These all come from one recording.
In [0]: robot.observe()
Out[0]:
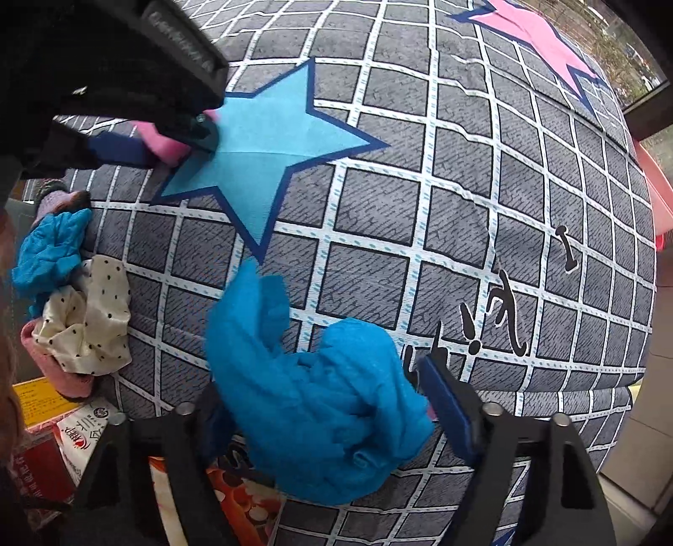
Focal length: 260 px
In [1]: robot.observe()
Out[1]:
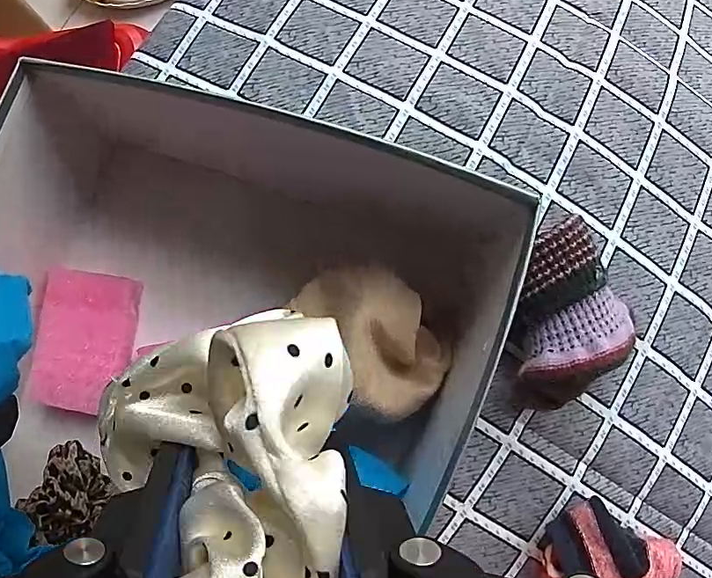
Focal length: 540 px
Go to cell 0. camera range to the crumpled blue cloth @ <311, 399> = 8.0 cm.
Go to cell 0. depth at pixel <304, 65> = 12.0 cm.
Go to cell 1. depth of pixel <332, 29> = 27.5 cm.
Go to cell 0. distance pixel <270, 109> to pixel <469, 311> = 15.6 cm.
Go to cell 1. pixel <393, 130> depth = 26.9 cm.
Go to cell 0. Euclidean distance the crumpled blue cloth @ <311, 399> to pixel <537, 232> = 14.4 cm.
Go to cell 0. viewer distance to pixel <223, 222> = 12.3 cm.
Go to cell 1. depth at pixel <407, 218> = 22.6 cm.
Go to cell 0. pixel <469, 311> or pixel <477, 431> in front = Pixel <477, 431>.
